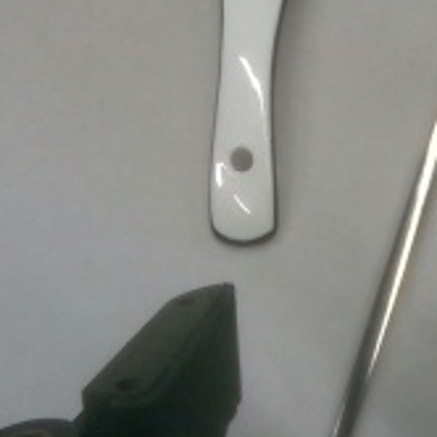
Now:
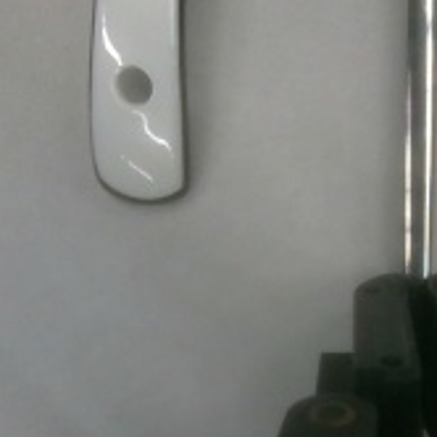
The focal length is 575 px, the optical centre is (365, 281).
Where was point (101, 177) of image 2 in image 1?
[214, 226]
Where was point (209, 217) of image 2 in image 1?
[291, 251]
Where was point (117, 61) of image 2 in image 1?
[230, 143]
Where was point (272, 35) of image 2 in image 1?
[330, 127]
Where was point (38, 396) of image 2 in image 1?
hidden
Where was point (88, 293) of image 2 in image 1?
hidden
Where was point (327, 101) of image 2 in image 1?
[371, 164]
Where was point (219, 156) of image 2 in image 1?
[297, 208]
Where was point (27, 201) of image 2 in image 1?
[158, 254]
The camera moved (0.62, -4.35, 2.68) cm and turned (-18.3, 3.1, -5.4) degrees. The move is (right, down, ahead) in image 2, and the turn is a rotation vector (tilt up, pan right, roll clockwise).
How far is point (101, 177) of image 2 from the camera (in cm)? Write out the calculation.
In image 1: (214, 226)
Lens distortion: small
With the camera's turn undone = (214, 226) rotated by (18.3, -3.1, 5.4) degrees = (180, 7)
Disparity in y = 7 - 177 = -170 px
Pixels from centre = 7 - 281 = -274 px
Depth = (focal length * move down - pixels from centre * move ahead) / disparity = (575 * (-4.35) - (-274) * 2.68) / (-170) = (-2501.25 - (-734.32)) / (-170) = -1766.93 / (-170) = 10.4 cm
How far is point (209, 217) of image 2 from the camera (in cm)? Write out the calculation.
In image 1: (291, 251)
Lens distortion: small
With the camera's turn undone = (291, 251) rotated by (18.3, -3.1, 5.4) degrees = (265, 47)
Disparity in y = 47 - 217 = -170 px
Pixels from centre = 47 - 281 = -234 px
Depth = (focal length * move down - pixels from centre * move ahead) / disparity = (575 * (-4.35) - (-234) * 2.68) / (-170) = (-2501.25 - (-627.12)) / (-170) = -1874.13 / (-170) = 11.0 cm
